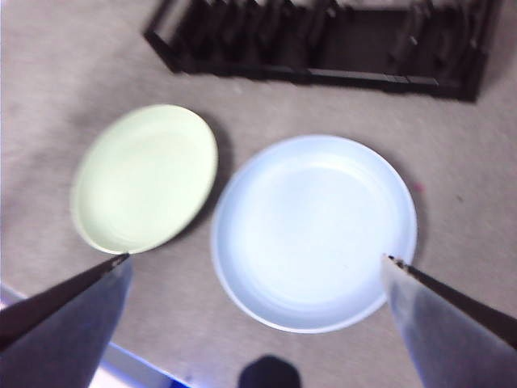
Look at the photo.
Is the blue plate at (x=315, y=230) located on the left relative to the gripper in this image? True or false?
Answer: False
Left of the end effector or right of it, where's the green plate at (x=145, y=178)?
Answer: Left
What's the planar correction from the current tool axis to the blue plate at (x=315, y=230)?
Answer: 5.3 centimetres right, 10.1 centimetres down
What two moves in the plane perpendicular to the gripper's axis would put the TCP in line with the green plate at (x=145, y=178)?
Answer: 15.5 centimetres left, 8.3 centimetres down
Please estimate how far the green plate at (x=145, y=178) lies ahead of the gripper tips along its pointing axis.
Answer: ~33.7 centimetres
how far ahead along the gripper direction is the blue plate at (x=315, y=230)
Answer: ~22.2 centimetres
